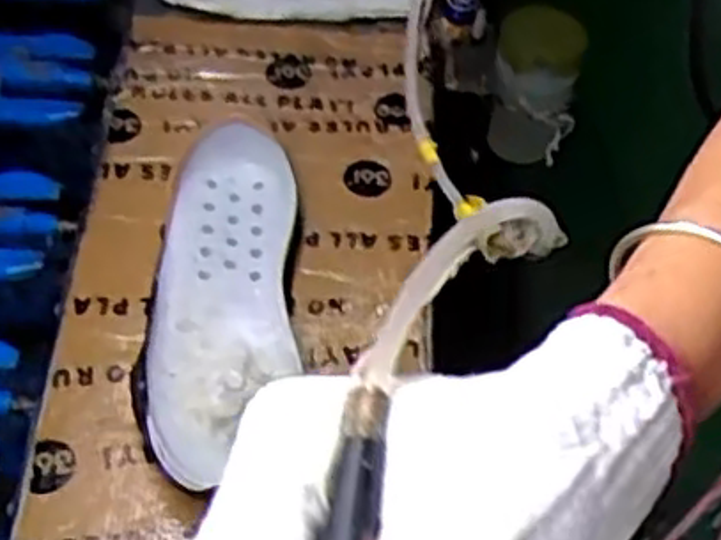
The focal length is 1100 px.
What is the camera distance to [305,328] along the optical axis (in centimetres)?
69.1

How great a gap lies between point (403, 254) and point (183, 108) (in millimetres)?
188

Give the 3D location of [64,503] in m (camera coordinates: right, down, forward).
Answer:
(-0.161, 0.128, 0.610)

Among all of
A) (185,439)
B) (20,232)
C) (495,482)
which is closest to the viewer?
(495,482)

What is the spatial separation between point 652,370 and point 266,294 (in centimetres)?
41.8

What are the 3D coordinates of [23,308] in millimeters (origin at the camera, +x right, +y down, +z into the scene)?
(-279, 32, 927)

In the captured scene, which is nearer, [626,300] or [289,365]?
[626,300]

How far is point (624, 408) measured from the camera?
27.1 cm

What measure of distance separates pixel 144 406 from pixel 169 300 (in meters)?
0.08

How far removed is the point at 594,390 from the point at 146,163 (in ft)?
1.73

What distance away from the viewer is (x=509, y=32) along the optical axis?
0.88 meters

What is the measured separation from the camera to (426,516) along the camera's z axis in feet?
0.79

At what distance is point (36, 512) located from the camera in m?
0.60

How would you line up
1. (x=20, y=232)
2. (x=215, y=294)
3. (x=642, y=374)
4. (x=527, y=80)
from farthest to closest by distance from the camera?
(x=527, y=80), (x=20, y=232), (x=215, y=294), (x=642, y=374)

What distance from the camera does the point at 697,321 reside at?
304mm

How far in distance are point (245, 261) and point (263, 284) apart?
2.0 cm

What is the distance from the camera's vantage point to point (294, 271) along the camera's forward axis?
2.347 ft

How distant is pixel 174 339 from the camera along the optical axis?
25.85 inches

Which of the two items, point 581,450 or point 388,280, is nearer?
point 581,450

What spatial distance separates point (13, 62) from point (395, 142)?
0.29 metres

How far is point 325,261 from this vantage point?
2.359ft

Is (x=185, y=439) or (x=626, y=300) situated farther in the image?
(x=185, y=439)

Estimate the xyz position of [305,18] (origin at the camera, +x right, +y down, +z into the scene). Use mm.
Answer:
(-41, -188, 824)
